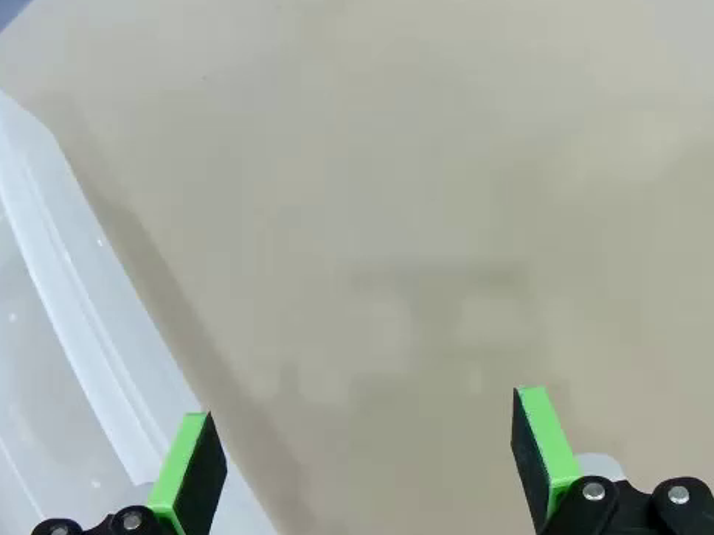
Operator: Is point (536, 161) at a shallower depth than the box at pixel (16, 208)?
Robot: Nope.
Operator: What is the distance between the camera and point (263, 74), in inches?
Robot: 10.8 in.
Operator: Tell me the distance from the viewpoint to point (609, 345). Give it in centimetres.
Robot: 23.4 cm.
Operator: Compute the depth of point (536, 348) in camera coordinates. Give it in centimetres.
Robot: 23.9 cm.
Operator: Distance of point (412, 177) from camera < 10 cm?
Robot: Nope.
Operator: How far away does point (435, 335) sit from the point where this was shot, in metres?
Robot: 0.247 m.
